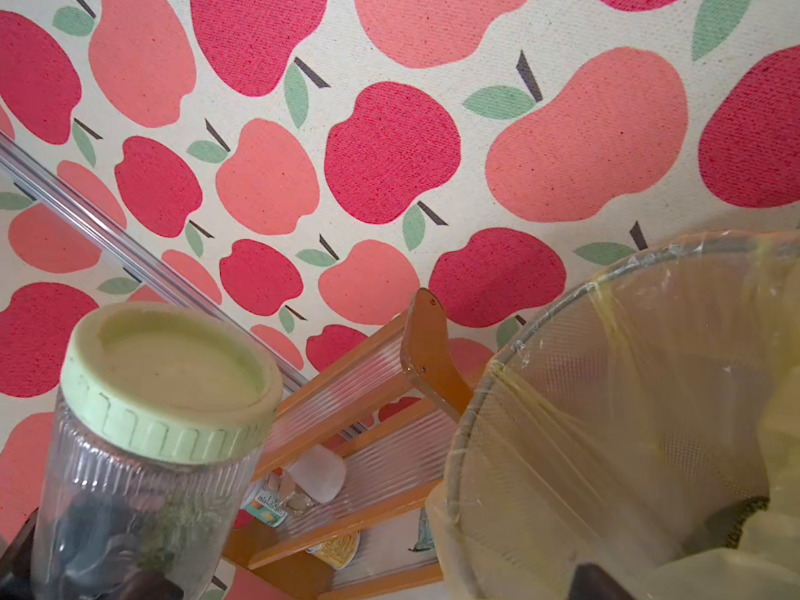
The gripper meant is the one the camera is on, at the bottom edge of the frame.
How far is the pale green lid at [170, 384] beyond where the jaws currently end, along the gripper axis? I need it in cm. Format: JSON
=> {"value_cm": 7.9}
Looking at the image, is the pale green lid at [170, 384] situated on the gripper's left or right? Format: JSON
=> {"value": "left"}
